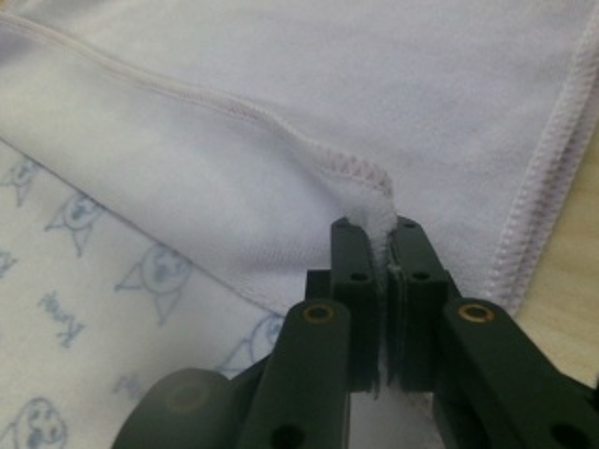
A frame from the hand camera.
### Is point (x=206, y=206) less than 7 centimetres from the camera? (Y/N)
N

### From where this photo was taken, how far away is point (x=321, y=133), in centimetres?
About 14.4 centimetres.

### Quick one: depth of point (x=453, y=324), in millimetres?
I'd estimate 65 millimetres.

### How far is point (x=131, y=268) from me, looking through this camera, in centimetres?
Maybe 14.1 centimetres.

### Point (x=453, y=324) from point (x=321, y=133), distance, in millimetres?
Estimated: 94 millimetres.

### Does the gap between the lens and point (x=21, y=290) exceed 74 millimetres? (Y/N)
Y

